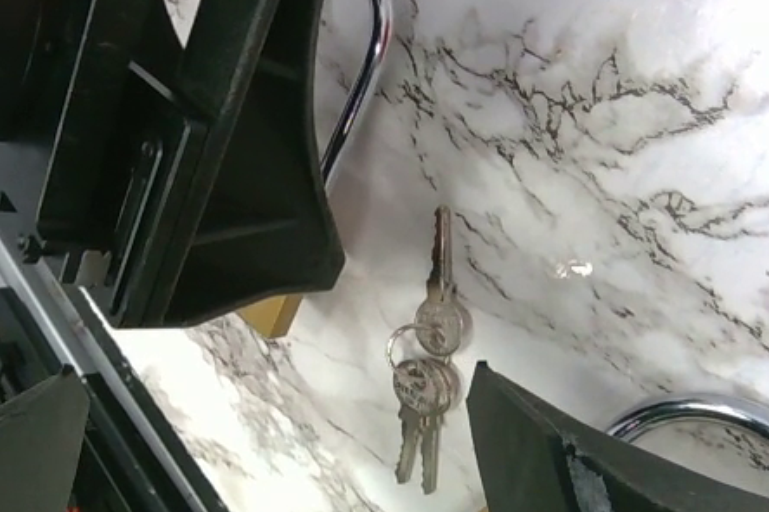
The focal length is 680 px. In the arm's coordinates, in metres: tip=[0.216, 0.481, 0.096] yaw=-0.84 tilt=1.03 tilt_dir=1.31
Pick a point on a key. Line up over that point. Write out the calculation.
Key: at (442, 317)
Where the gripper would land: (452, 352)
Gap right in the image ≈ -0.003 m
Gap up in the image ≈ 0.010 m
Image right, in the arm's axes = (cos(yaw), sin(yaw)) = (cos(-0.84), sin(-0.84)) = (0.667, -0.745)
Image up, in the arm's axes = (-sin(yaw), cos(yaw)) = (0.745, 0.667)
Move = gap right * image right + gap up * image up = -0.003 * (0.667, -0.745) + 0.010 * (0.745, 0.667) = (0.005, 0.009) m
Goal = tip + move = (0.216, 0.481) + (0.005, 0.009) = (0.221, 0.490) m
Distance to move = sqrt(0.005^2 + 0.009^2) = 0.010 m
Lined up to begin with (within 0.02 m)? 0.010 < 0.02, so yes
